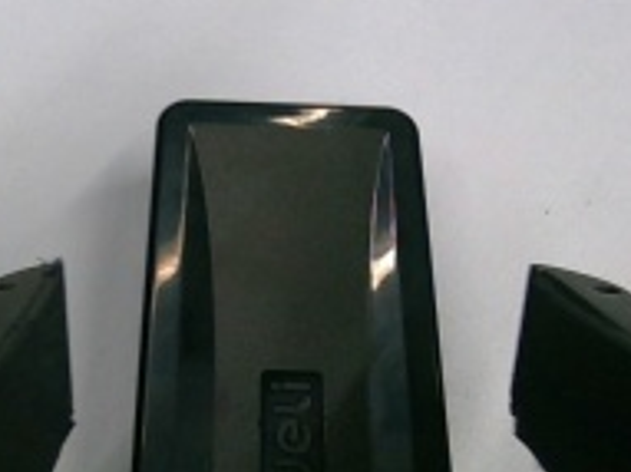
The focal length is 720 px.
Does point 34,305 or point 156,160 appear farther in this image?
point 156,160

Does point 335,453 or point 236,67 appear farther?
point 236,67

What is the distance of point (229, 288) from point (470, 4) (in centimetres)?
11.5

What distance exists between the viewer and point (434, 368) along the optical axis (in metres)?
0.117

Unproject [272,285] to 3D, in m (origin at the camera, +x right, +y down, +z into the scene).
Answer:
(-0.008, 0.008, 0.120)

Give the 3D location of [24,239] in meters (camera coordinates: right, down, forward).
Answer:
(-0.063, 0.001, 0.149)

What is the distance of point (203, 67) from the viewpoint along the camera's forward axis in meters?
0.174

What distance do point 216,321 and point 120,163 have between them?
2.38 inches

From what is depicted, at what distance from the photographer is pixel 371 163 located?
0.132 meters

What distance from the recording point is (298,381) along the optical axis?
0.373 feet

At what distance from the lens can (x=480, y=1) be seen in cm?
19.5

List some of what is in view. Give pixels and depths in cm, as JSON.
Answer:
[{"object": "black eraser", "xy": [292, 401], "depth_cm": 11.2}]

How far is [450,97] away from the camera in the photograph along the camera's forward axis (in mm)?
181

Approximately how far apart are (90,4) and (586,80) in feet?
0.410

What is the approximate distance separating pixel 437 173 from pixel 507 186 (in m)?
0.016

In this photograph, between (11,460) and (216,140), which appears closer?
(11,460)

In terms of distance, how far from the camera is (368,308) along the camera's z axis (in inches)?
4.74

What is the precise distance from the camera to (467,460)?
0.143m
